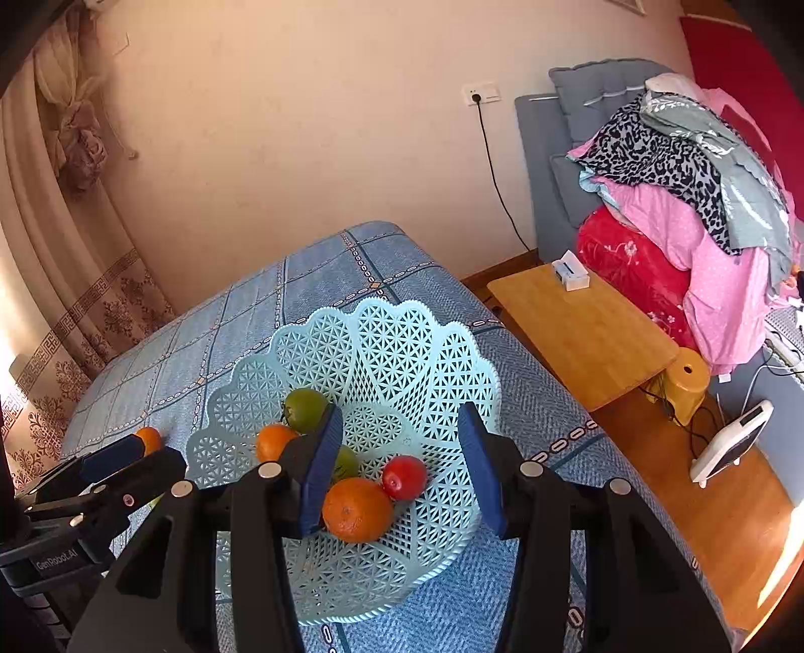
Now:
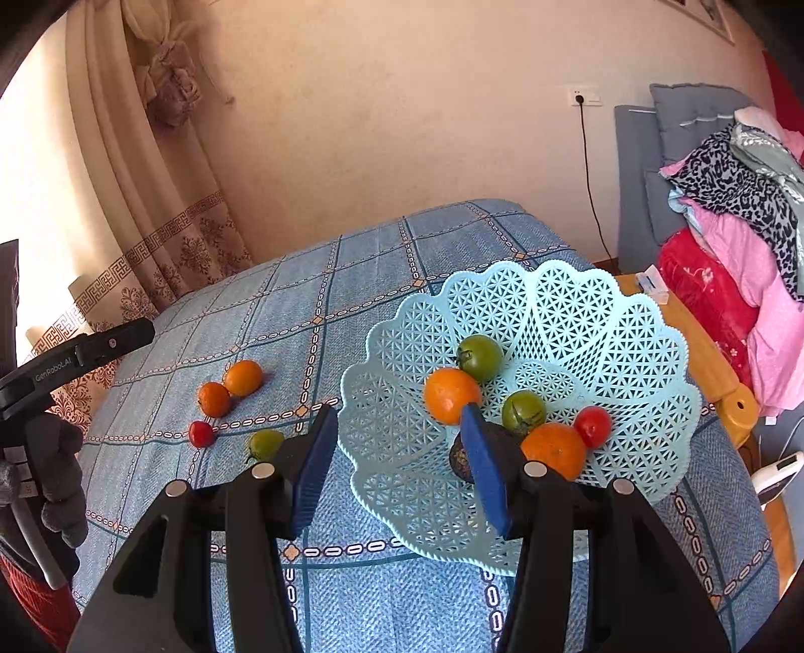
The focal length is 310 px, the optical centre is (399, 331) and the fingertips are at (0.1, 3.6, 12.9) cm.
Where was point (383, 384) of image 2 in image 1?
[224, 444]
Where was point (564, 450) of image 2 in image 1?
[355, 509]
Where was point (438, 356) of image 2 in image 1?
[275, 411]
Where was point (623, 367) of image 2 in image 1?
[448, 405]
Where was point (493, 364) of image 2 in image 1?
[312, 418]
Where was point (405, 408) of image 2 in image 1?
[247, 464]
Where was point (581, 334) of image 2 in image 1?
[407, 371]
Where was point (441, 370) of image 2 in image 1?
[269, 428]
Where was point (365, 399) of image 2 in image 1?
[208, 460]
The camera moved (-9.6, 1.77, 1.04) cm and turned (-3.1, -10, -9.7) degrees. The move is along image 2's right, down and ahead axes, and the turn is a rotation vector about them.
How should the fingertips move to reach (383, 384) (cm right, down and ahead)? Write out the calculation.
Same point in image 1: (224, 444)
Lens distortion: too large to triangulate
Depth: about 20.7 cm
Right of the camera = (x - centre x) * depth / focal length = (383 - 399) * 20.7 / 310 = -1.1 cm
Down from the camera = (y - centre y) * depth / focal length = (384 - 331) * 20.7 / 310 = 3.5 cm
Offset = (right, down, depth) - fingertips = (-1.1, 3.5, 20.7) - (0.1, 3.6, 12.9) = (-1.2, -0.1, 7.8) cm
Would closing now pinch that exact spot? no
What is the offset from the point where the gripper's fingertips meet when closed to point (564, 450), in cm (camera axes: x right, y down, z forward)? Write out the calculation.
Same point in image 1: (355, 509)
Lens distortion: too large to triangulate
Depth: about 13.3 cm
Right of the camera: about 8.4 cm
Down from the camera: about 6.1 cm
Offset = (right, down, depth) - fingertips = (8.4, 6.1, 13.3) - (0.1, 3.6, 12.9) = (8.3, 2.5, 0.4) cm
Would closing now pinch that exact spot? no
